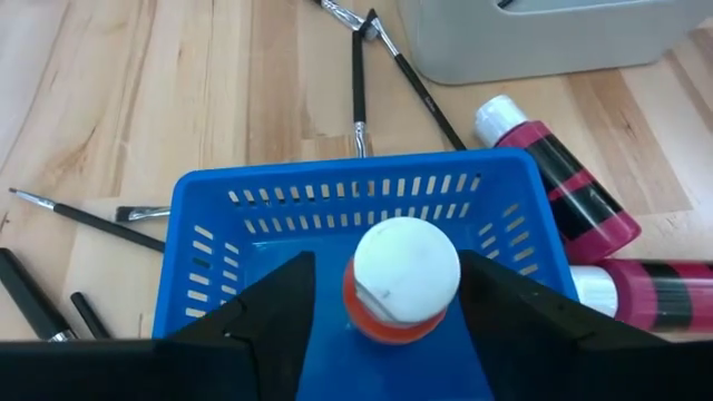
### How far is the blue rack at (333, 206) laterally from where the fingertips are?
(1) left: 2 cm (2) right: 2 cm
(1) left: 2 cm

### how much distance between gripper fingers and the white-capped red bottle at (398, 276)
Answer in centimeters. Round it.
2 cm

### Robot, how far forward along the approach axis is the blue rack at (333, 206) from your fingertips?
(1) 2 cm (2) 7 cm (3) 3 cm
(2) 7 cm

